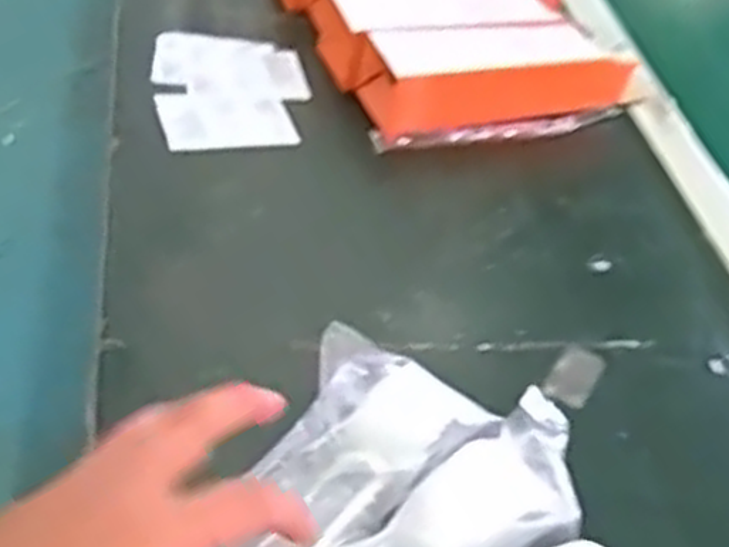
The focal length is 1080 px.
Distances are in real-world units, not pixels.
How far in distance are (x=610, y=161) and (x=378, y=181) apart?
18.8 cm

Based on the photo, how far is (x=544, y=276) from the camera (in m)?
0.693

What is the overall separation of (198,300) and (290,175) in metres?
0.137

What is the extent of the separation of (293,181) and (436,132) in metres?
0.131

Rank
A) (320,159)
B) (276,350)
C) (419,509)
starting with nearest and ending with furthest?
(419,509)
(276,350)
(320,159)

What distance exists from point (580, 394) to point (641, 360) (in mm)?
59

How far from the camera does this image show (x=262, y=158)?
0.749 metres

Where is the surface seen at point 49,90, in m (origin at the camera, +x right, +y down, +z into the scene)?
(-0.616, -0.360, 2.164)

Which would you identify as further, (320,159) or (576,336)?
(320,159)

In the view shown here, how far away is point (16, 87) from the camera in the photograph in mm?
2185

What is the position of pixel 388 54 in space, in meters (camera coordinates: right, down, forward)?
(0.018, -0.158, 0.780)

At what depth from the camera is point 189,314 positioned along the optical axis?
0.621 metres

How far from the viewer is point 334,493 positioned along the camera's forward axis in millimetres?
472

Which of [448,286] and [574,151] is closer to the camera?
[448,286]

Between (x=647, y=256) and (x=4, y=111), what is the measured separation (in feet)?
5.487

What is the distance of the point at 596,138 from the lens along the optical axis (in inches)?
32.75

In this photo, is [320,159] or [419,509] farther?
[320,159]

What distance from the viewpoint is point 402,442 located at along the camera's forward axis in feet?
1.599

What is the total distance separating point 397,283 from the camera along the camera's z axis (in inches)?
25.92

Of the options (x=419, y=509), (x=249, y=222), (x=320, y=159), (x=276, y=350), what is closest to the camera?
(x=419, y=509)

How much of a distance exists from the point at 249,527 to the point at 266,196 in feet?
1.169

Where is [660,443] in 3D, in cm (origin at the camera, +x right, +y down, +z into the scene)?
(16.3, 9.4, 58.8)

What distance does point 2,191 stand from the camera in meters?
1.952
